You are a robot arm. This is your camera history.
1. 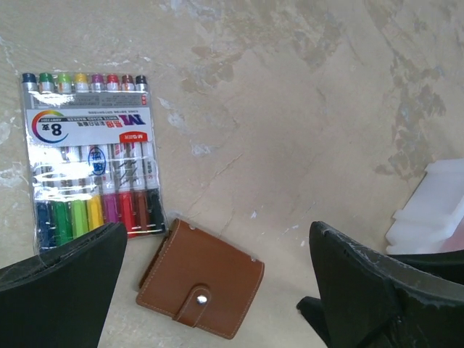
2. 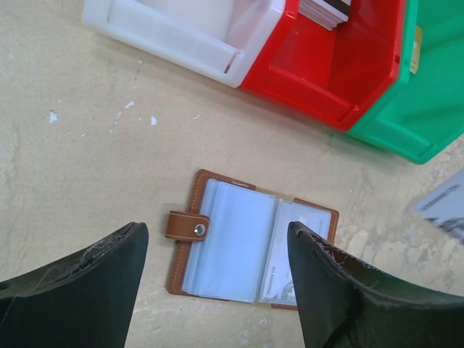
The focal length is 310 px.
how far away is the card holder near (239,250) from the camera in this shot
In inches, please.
10.4 inches
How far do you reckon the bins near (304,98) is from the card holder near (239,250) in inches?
5.6 inches
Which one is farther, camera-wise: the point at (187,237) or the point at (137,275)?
the point at (187,237)
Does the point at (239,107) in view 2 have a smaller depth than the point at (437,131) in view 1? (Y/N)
Y
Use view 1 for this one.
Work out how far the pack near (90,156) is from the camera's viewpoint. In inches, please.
9.9 inches
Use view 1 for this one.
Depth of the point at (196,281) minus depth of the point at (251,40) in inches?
-1.9 inches
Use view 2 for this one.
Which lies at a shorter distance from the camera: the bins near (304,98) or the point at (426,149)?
the bins near (304,98)
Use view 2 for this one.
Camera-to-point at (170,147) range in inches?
10.1 inches
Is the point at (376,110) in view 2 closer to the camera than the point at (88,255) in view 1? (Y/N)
N
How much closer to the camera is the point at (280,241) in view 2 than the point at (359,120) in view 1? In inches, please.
4.0 inches
